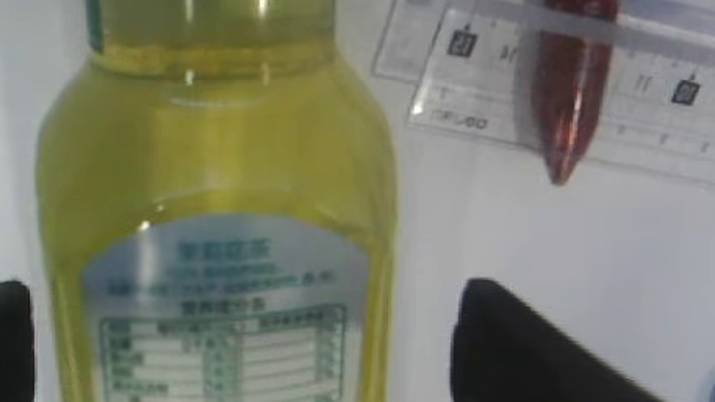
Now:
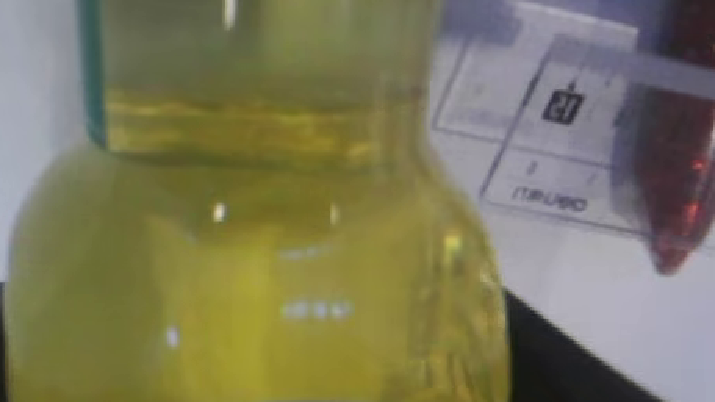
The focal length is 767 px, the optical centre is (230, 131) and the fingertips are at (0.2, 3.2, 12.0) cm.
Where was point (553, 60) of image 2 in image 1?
[452, 8]
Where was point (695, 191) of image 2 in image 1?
[574, 112]
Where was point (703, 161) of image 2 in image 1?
[577, 88]
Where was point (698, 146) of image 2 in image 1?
[572, 75]
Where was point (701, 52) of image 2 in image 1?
[567, 4]
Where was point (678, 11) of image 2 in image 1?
out of view
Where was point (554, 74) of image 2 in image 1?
[458, 22]
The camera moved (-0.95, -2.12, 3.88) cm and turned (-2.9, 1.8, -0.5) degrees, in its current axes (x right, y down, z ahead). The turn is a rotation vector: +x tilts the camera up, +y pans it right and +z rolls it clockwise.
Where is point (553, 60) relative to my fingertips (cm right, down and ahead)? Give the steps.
In image 1: (452, 8)
Lens distortion: small
Corrected for the turn = (452, 8) rotated by (2.9, -1.8, 0.5) degrees = (429, -29)
Parallax in x = 429 - 553 = -124 px
Pixels from centre = 429 - 230 = 199 px
Depth = (focal length * move right - pixels from centre * move ahead) / parallax = (767 * (-0.95) - 199 * 3.88) / (-124) = (-728.65 - 772.12) / (-124) = -1500.77 / (-124) = 12.1 cm
Right of the camera = (x - centre x) * depth / focal length = (553 - 230) * 12.1 / 767 = 5.1 cm
Down from the camera = (y - centre y) * depth / focal length = (60 - 131) * 12.1 / 767 = -1.1 cm
Offset = (right, down, depth) - fingertips = (5.1, -1.1, 12.1) - (0.2, 3.2, 12.0) = (4.9, -4.3, 0.1) cm
Between the fingers? no
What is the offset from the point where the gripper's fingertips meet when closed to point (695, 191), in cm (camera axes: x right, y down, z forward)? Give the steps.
In image 1: (574, 112)
Lens distortion: small
Corrected for the turn = (574, 112) rotated by (2.9, -1.8, 0.5) degrees = (547, 76)
Parallax in x = 547 - 695 = -148 px
Pixels from centre = 547 - 230 = 317 px
Depth = (focal length * move right - pixels from centre * move ahead) / parallax = (767 * (-0.95) - 317 * 3.88) / (-148) = (-728.65 - 1229.96) / (-148) = -1958.61 / (-148) = 13.2 cm
Right of the camera = (x - centre x) * depth / focal length = (695 - 230) * 13.2 / 767 = 8.0 cm
Down from the camera = (y - centre y) * depth / focal length = (191 - 131) * 13.2 / 767 = 1.0 cm
Offset = (right, down, depth) - fingertips = (8.0, 1.0, 13.2) - (0.2, 3.2, 12.0) = (7.8, -2.2, 1.2) cm
Between the fingers? no
